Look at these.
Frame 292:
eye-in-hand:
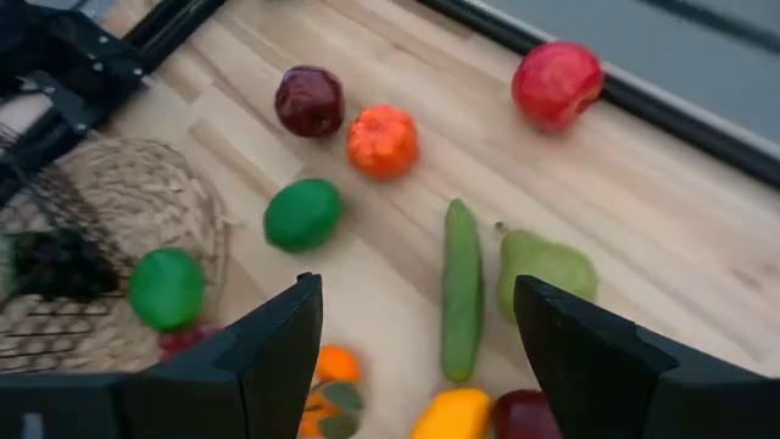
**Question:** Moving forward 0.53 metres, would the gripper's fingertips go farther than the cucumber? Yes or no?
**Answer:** yes

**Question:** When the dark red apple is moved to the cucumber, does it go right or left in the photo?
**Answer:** right

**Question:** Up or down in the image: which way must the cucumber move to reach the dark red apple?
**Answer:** up

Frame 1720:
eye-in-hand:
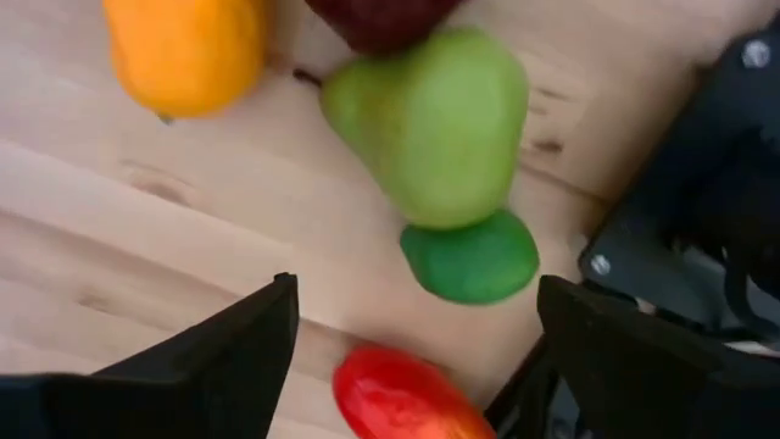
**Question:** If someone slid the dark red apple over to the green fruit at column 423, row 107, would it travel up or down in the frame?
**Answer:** down

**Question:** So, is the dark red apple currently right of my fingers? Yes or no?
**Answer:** no

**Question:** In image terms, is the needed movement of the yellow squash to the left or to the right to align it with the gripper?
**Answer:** right

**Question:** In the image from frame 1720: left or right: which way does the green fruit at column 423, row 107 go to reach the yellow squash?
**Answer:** left

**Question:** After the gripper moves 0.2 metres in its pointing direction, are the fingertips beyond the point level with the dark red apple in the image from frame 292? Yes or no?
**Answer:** no

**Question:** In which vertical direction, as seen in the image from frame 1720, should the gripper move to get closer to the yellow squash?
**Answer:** up

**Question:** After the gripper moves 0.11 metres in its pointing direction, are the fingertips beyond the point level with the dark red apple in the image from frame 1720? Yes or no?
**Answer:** yes

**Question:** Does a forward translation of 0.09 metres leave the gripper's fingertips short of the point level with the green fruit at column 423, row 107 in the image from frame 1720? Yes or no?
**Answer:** no

